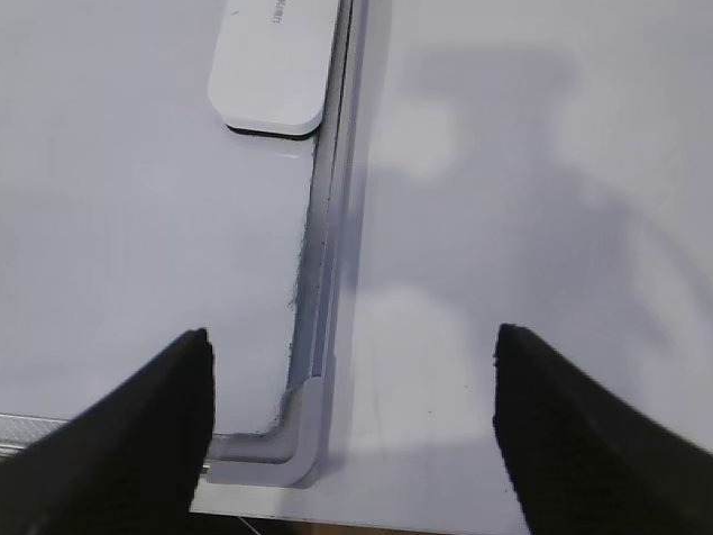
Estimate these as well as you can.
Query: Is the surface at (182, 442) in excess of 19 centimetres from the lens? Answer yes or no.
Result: no
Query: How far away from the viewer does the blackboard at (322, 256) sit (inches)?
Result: 11.3 inches
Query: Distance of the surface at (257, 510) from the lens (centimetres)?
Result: 25.5 centimetres
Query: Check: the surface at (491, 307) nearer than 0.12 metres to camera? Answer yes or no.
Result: no
